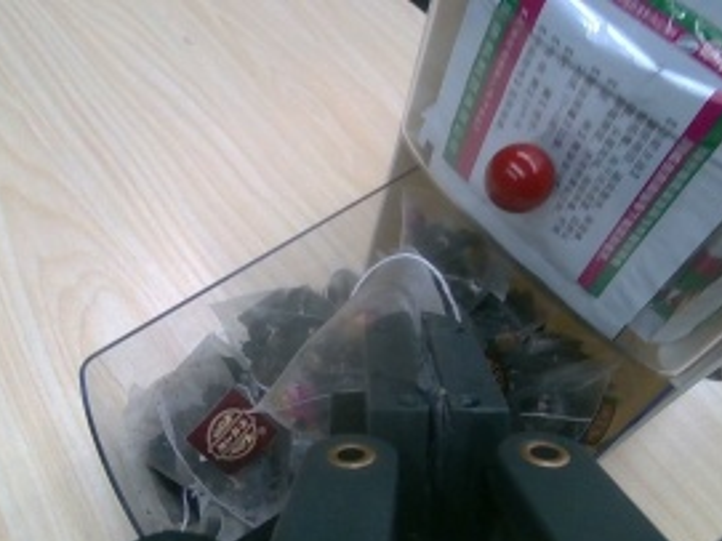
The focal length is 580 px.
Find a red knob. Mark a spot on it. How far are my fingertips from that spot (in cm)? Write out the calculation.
Where the fingertips would meet: pixel (404, 353), depth ≈ 11.2 cm
Red knob: pixel (520, 177), depth ≈ 14.2 cm
Forward = object depth − fingertip depth = 14.2 − 11.2 = 3.0 cm
Right of the fingertips ≈ 3.1 cm
Down from the fingertips ≈ -4.1 cm
Straight-line distance = √(forward² + right² + down²) = √(3.0² + 3.1² + (-4.1)²) = 6.0 cm
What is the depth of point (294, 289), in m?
0.21
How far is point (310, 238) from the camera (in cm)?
20.8
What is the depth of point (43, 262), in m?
0.27
